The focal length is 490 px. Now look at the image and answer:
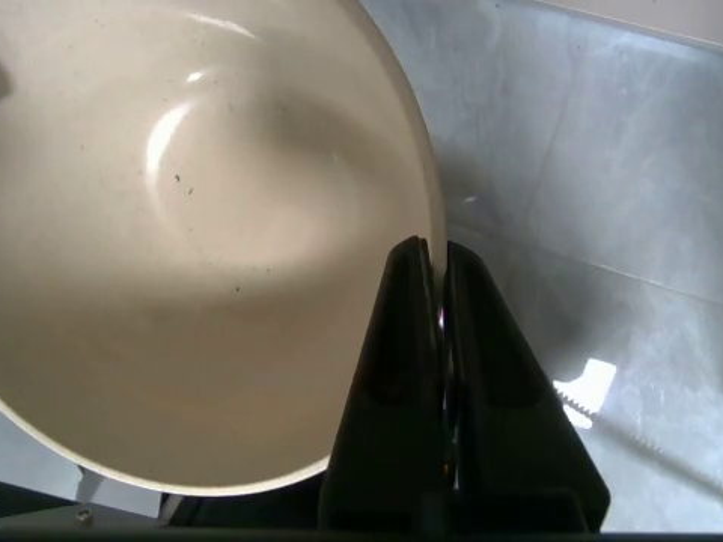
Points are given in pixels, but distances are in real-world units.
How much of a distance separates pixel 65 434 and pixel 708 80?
26.78 inches

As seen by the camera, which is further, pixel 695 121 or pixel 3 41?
pixel 695 121

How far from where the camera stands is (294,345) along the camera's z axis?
17.1cm

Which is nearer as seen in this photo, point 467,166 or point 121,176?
point 121,176

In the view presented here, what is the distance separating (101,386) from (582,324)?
0.597m

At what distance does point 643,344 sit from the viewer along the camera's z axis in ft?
2.008

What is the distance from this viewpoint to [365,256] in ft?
0.537

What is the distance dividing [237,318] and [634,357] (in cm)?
60.2

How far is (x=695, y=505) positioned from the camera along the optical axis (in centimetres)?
64.9

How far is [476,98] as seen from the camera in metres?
0.611

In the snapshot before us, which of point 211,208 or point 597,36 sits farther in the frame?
point 597,36

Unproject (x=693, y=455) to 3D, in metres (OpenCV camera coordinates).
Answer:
(0.447, 0.249, 0.631)

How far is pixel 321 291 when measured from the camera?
0.173 meters

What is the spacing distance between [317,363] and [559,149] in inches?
21.16

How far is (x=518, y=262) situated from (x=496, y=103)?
20.5 centimetres

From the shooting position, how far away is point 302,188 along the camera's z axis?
173 mm

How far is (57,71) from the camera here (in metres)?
0.159

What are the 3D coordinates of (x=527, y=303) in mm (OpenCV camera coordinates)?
(221, 43, 642)

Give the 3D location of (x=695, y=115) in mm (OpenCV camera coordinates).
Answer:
(392, -183, 550)

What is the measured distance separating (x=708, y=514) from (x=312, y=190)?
0.777 metres

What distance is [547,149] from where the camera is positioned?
60.0 cm
